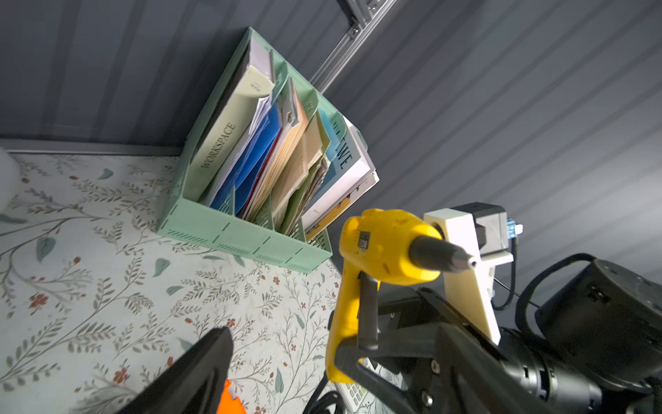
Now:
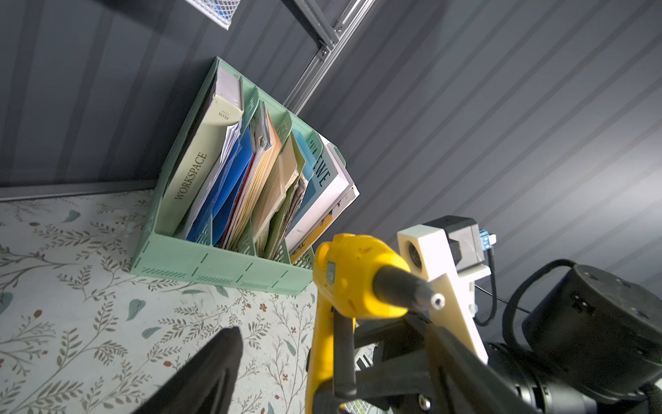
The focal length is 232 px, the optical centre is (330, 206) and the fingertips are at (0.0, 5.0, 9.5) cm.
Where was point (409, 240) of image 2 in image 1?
[436, 222]
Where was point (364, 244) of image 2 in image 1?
[400, 216]
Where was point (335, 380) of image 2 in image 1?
[359, 335]
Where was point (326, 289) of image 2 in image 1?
[357, 256]
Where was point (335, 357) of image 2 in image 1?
[360, 316]
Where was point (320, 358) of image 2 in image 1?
[345, 318]
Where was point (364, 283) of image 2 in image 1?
[401, 248]
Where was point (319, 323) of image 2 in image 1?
[345, 288]
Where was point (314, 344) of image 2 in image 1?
[339, 306]
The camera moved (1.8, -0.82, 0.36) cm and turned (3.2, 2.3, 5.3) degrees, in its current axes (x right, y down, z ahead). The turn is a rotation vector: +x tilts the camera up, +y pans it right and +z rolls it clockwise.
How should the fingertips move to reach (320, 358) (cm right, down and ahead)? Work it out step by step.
Match in image 1: (345, 318)
Lens distortion: small
Without the rotation = (345, 318) rotated by (-3.2, -2.3, -5.3) degrees = (347, 333)
Shift in x = 347 − 320 = 27 px
Pixels from centre = 347 − 330 = 17 px
Depth = (focal length × move right − pixels from centre × move ahead) ÷ shift = (232 × 1.8 − 17 × 0.36) ÷ 27 = (417.6 − 6.12) ÷ 27 = 411.48 ÷ 27 = 15.2 cm
Right of the camera ≈ -0.6 cm
Down from the camera ≈ 9.2 cm
Offset = (right, down, depth) − fingertips = (-0.6, 9.2, 15.2) − (0.0, 5.0, 9.5) = (-0.6, 4.2, 5.7) cm
If I closed now, would that point be between the fingertips? no
